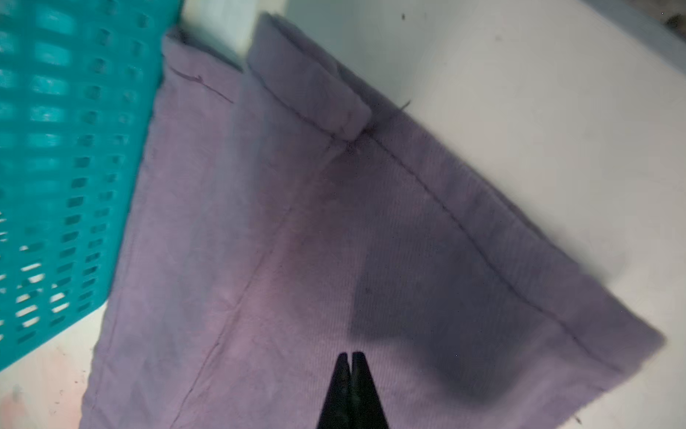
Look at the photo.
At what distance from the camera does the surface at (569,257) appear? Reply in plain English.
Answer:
Approximately 3.1 inches.
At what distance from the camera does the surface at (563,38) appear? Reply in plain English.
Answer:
Approximately 2.8 inches.
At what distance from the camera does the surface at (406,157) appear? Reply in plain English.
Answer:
Approximately 3.6 inches.
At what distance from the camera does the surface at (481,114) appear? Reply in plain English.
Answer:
Approximately 3.2 inches.
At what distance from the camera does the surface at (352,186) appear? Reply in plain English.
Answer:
Approximately 3.9 inches.
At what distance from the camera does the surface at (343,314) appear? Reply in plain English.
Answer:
Approximately 4.3 inches.
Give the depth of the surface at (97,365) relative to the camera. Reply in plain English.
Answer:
Somewhere near 8.1 inches.
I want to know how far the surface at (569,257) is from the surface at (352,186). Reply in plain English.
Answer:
approx 3.0 inches
